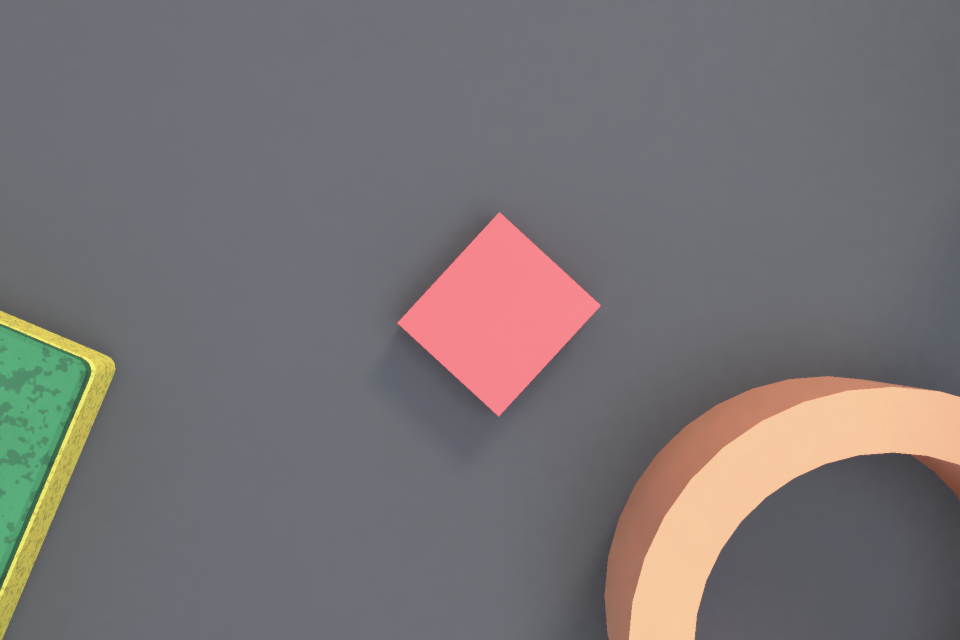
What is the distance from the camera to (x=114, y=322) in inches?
11.83

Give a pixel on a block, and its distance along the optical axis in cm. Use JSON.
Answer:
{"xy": [499, 314], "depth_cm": 28.5}

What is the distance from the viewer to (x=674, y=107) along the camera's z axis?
301 mm

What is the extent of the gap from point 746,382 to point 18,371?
0.160 metres

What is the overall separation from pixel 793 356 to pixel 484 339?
0.238 feet

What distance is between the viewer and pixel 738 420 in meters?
0.268

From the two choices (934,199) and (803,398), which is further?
(934,199)

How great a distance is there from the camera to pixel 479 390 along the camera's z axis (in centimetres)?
28.5

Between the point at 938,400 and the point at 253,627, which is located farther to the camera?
the point at 253,627

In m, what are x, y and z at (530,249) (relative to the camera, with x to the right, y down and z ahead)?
(0.011, -0.015, 0.285)

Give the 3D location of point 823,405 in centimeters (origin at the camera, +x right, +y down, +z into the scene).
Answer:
(6.6, 1.6, 25.3)

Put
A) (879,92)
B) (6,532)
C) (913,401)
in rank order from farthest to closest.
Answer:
(879,92)
(6,532)
(913,401)

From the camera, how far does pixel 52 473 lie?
0.929 ft

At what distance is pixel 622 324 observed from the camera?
11.83 inches

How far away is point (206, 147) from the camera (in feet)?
0.986

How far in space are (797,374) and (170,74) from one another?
159mm

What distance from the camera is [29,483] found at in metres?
0.275

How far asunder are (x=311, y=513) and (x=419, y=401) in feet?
0.117
